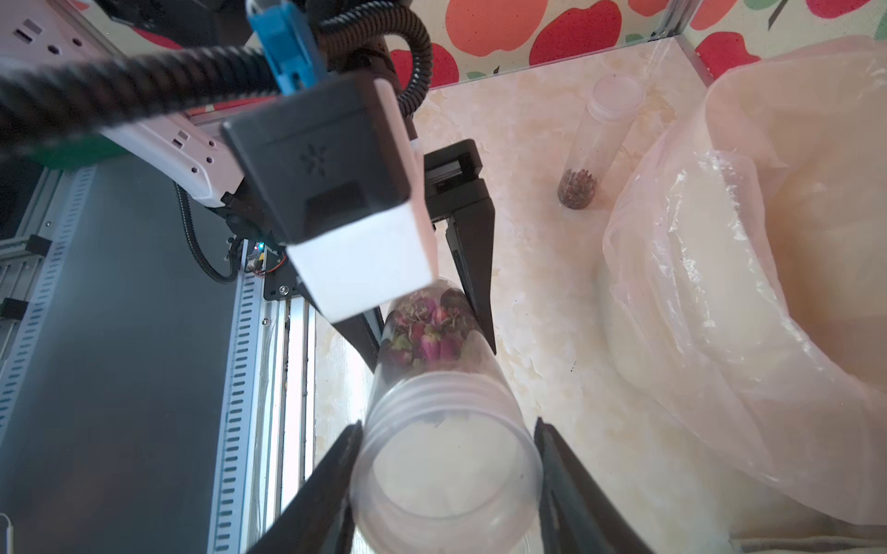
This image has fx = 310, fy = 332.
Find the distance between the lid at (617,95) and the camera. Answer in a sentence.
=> The z-distance from the camera to the lid at (617,95) is 32.7 centimetres.
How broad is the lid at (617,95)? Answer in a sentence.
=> Width-wise, the lid at (617,95) comes in at 5.0 centimetres.
